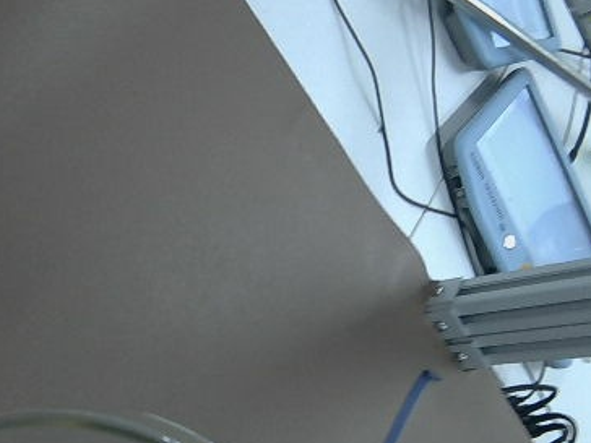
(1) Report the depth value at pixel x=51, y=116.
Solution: about 14.3 inches
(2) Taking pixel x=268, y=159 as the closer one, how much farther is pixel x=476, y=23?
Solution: about 14.5 inches
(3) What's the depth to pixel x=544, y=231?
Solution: about 34.0 inches
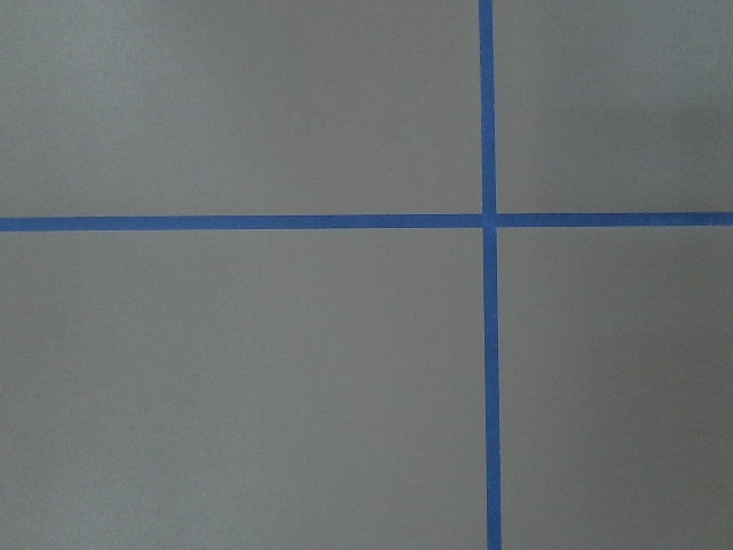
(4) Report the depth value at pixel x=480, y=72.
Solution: about 15.0 inches
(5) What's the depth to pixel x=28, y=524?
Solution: about 14.9 inches
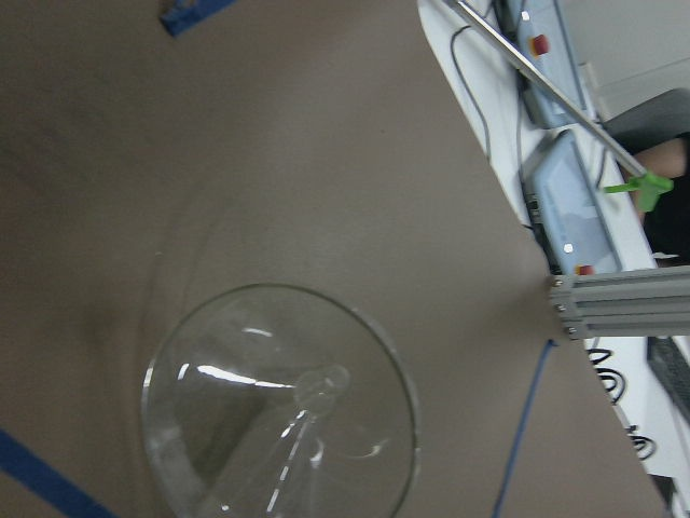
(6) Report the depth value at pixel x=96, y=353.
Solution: about 8.0 inches
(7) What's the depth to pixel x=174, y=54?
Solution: about 9.7 inches
